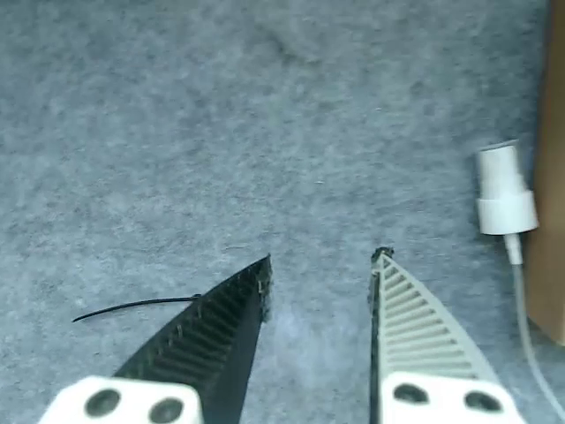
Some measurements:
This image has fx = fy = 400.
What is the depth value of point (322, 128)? 199 mm
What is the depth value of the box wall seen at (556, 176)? 170 mm
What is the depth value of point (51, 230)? 228 mm
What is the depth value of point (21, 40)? 210 mm
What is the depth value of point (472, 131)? 191 mm
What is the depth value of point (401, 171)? 199 mm
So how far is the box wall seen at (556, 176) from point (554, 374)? 111 mm
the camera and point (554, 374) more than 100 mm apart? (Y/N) Y
